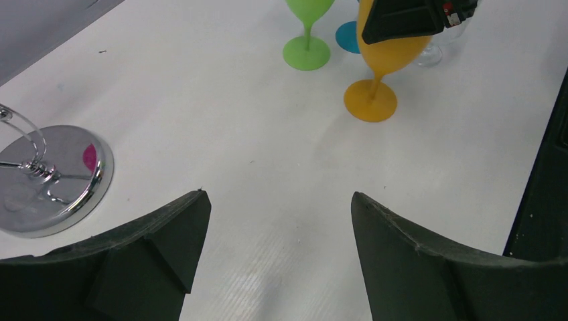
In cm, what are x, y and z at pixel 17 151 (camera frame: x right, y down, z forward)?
(-34.3, -1.6, 36.5)

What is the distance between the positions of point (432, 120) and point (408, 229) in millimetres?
360

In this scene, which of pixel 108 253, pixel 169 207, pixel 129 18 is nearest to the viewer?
pixel 108 253

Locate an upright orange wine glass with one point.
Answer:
(382, 64)

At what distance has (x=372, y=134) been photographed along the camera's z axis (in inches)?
15.47

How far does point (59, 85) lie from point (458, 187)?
58.4 centimetres

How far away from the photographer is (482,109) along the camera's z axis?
1.344ft

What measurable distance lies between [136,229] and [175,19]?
1.684 ft

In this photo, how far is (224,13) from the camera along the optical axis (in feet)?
1.652

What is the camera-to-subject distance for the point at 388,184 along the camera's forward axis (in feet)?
1.184

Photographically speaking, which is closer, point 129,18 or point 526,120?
point 526,120

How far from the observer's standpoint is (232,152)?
38.4 centimetres

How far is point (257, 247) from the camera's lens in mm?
330

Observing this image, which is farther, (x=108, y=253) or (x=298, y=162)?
(x=298, y=162)

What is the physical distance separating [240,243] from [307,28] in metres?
0.305

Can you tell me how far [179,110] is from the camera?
0.414m

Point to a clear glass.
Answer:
(435, 53)

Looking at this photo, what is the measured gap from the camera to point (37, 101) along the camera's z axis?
42.5cm

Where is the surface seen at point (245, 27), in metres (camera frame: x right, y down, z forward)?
(-0.072, -0.230, 0.488)
